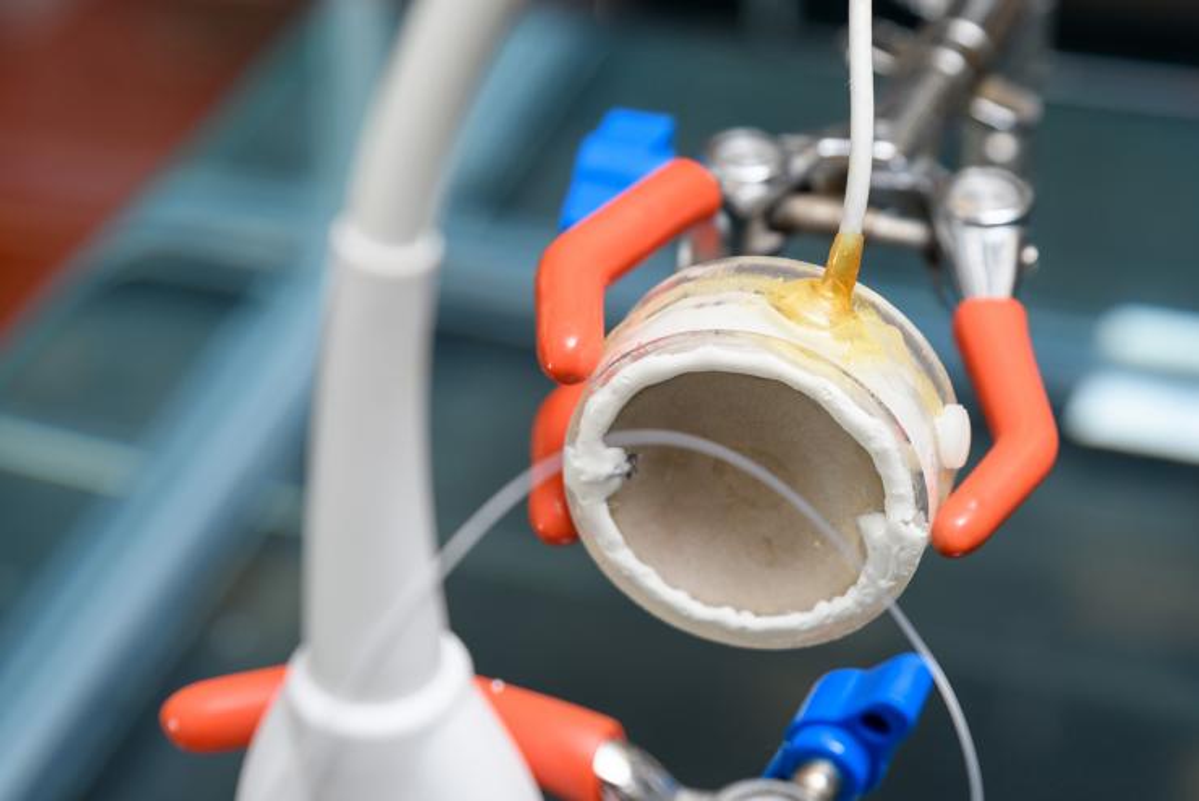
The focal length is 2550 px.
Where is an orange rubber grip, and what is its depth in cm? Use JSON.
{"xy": [1006, 422], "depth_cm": 43.3}
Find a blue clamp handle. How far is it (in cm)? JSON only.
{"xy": [616, 159], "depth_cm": 49.2}
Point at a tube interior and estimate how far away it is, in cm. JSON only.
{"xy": [731, 505], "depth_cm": 43.6}
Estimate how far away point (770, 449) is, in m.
0.424
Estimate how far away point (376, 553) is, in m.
0.454
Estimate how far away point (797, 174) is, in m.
0.513
